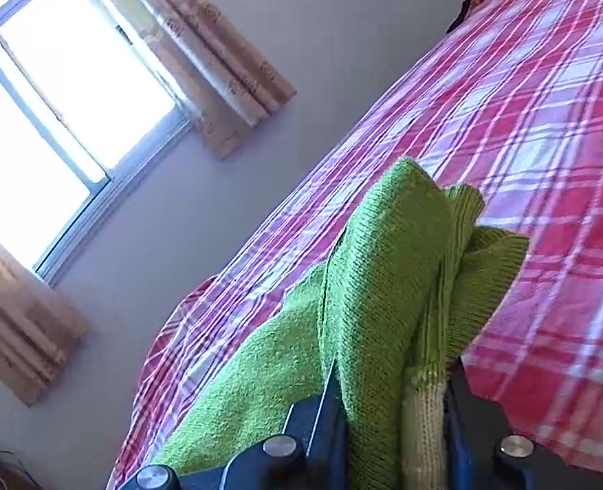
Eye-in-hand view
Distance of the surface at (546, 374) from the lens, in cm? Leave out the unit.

19.3

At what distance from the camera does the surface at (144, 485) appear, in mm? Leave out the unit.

69

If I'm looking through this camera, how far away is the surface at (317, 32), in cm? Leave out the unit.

169.7

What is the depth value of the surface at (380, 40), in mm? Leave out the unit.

1833

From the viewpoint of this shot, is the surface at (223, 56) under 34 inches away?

no

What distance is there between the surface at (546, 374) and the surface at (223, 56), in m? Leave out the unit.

1.553

